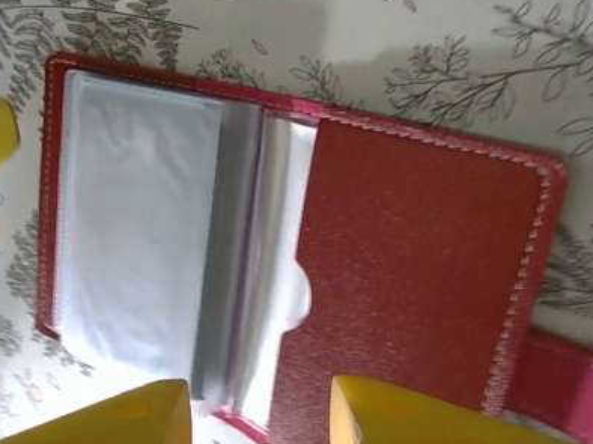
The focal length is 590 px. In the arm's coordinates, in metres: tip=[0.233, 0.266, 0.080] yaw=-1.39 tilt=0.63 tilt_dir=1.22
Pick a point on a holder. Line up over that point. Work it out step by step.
Holder: at (417, 259)
Where the gripper would land: (390, 299)
Gap right in the picture ≈ 0.007 m
Gap up in the picture ≈ 0.011 m
Picture right, in the arm's axes = (cos(yaw), sin(yaw)) = (cos(-1.39), sin(-1.39)) = (0.180, -0.984)
Picture up, in the arm's axes = (-sin(yaw), cos(yaw)) = (0.984, 0.180)
Move = gap right × picture right + gap up × picture up = 0.007 × (0.180, -0.984) + 0.011 × (0.984, 0.180) = (0.012, -0.005) m
New position = tip + move = (0.233, 0.266) + (0.012, -0.005) = (0.245, 0.261) m
Length of the move = √(0.012² + (-0.005)²) = 0.013 m
Lined up before the move (within 0.02 m)? 0.013 < 0.02, so yes
